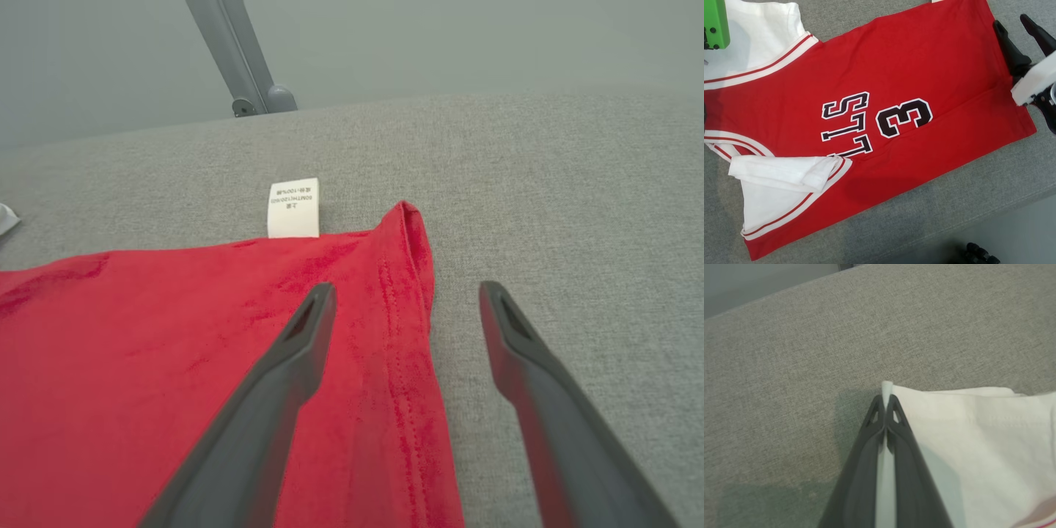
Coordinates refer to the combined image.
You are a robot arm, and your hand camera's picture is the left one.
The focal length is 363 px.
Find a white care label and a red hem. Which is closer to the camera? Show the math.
White care label: pixel (293, 207), depth ~ 18.9 cm
Red hem: pixel (402, 352), depth ~ 13.9 cm
Comparison: 13.9 < 18.9
Answer: red hem
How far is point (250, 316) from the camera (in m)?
0.167
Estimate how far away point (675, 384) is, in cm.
14.3
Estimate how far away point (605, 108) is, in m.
0.266
